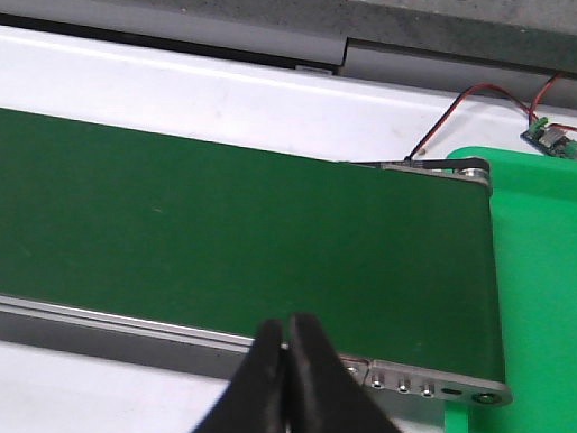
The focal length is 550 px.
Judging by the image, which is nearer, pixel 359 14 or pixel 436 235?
pixel 436 235

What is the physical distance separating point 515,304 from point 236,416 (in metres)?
0.387

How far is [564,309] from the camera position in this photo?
1.372 ft

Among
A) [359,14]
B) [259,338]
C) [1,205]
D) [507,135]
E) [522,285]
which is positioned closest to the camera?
[259,338]

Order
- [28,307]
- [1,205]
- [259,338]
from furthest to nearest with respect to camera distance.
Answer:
[1,205], [28,307], [259,338]

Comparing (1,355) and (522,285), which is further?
(522,285)

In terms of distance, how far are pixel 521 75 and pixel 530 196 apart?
0.134 metres

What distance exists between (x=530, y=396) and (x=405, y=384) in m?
0.114

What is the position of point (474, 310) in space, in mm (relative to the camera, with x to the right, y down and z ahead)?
(112, 57, 338)

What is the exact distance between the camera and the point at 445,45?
507 millimetres

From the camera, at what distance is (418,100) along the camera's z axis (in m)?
0.553

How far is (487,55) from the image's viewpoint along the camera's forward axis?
1.668ft

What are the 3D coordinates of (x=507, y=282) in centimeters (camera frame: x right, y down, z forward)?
(16.9, 5.0, 43.0)

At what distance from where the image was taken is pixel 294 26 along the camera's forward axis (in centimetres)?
51.5

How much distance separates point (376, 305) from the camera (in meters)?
0.336

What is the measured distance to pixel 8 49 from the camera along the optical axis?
0.553 m

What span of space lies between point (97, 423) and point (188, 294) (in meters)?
0.102

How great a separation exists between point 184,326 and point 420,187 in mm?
191

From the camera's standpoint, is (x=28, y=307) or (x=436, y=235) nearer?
(x=28, y=307)

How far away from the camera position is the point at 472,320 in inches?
13.14

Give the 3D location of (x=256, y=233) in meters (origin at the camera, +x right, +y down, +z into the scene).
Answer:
(-0.021, 0.011, 0.361)

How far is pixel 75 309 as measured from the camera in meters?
0.320

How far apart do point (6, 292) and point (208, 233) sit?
4.79 inches
